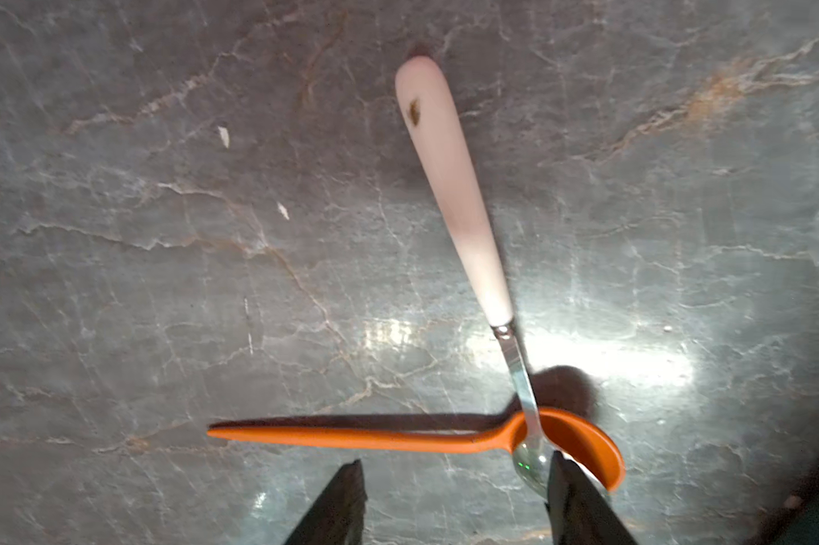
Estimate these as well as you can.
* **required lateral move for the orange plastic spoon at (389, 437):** left
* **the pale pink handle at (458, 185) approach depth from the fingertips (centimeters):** 5.4
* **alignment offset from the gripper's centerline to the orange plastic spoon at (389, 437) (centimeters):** left by 2.9, down by 4.8
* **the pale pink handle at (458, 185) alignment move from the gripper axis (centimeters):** left by 0.0, up by 5.5
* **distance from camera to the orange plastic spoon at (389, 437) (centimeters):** 16.4
